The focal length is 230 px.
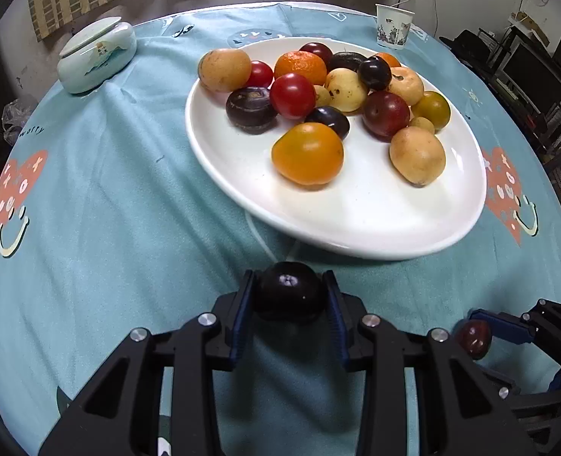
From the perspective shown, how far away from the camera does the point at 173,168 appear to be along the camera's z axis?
0.14 metres

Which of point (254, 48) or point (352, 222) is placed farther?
point (254, 48)

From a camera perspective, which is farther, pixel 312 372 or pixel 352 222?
pixel 352 222

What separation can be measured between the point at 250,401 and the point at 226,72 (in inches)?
8.11

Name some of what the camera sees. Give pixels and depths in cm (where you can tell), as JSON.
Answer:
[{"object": "paper cup", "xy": [394, 27]}, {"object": "red plum", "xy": [474, 338]}, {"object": "dark purple plum", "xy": [289, 292], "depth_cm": 10.5}, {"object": "lidded ceramic dish", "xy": [96, 61]}, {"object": "orange tomato", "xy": [308, 154], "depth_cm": 12.1}, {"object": "white plate", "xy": [363, 218], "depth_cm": 13.9}]

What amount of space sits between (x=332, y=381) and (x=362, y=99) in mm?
200

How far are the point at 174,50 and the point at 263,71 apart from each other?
0.604ft

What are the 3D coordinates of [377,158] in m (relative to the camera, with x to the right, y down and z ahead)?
(0.075, -0.053, 0.162)

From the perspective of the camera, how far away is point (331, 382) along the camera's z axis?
0.11 m

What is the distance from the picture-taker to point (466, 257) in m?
0.14

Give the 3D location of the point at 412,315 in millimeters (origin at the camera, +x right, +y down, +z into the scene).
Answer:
(82, 56, 122)

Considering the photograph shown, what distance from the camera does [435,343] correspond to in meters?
0.06

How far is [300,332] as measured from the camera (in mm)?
117

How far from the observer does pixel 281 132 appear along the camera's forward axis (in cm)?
16.5

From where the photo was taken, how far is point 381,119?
150mm

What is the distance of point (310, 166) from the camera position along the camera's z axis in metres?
0.12

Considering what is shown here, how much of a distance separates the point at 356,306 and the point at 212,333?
59 millimetres

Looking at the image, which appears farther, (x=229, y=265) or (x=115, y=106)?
(x=115, y=106)
